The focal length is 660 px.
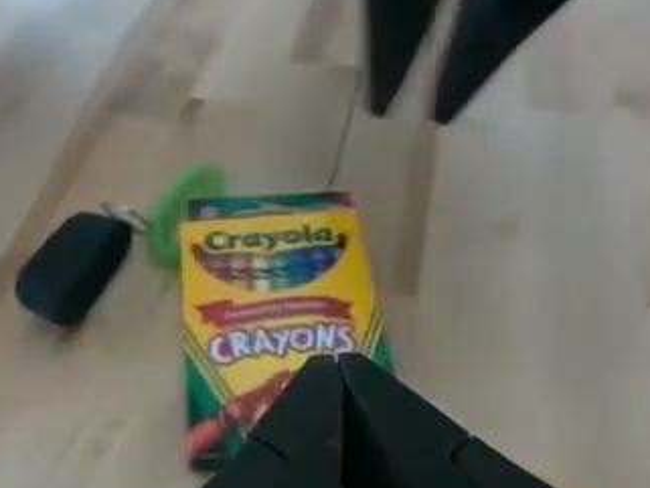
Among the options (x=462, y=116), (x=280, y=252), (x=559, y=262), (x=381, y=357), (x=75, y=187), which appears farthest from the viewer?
(x=462, y=116)

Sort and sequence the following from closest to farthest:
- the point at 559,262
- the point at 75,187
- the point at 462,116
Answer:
the point at 559,262, the point at 75,187, the point at 462,116

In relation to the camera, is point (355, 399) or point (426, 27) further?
point (426, 27)

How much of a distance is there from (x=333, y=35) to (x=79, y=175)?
17.6cm

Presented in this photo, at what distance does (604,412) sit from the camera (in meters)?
0.228

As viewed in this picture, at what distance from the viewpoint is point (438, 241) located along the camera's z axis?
11.08 inches

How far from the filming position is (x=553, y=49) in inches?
15.20

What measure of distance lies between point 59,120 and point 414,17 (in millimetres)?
187

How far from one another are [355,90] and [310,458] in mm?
306

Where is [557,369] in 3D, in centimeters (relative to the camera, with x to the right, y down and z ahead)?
(8.3, 4.5, 24.0)

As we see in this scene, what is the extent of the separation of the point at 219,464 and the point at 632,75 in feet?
0.999

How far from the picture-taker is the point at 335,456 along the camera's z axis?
0.230 ft

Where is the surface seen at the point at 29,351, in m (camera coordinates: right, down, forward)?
(-0.111, 0.040, 0.237)

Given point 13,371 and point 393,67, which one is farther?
point 393,67

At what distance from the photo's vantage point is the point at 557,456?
21.6cm

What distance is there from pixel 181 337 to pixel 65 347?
1.71 inches

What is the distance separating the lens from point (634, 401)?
0.760ft

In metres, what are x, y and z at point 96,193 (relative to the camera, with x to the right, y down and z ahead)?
(-0.106, -0.023, 0.298)

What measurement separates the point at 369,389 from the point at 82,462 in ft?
0.509

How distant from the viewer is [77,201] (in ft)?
0.961

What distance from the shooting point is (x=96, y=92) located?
353mm

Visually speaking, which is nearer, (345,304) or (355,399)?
(355,399)

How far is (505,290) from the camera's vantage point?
264 mm
